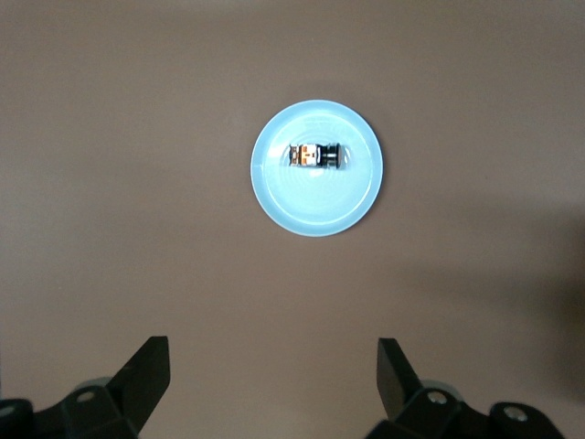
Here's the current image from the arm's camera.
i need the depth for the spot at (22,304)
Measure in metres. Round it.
The depth is 0.69 metres.
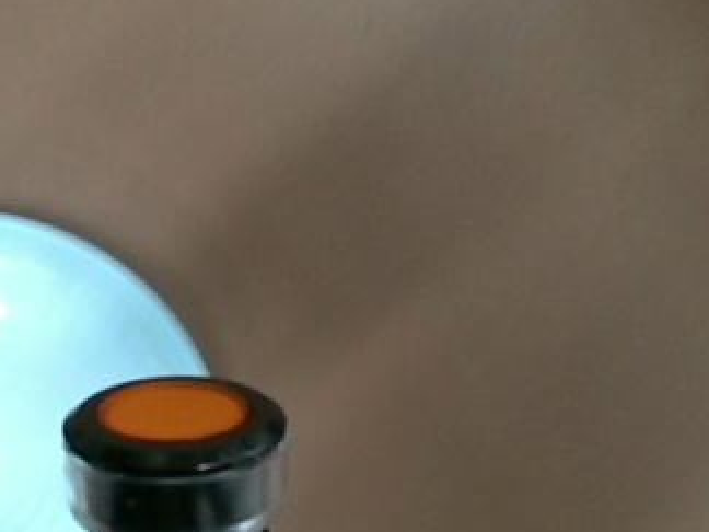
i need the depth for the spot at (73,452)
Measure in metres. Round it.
The depth is 0.12 metres.
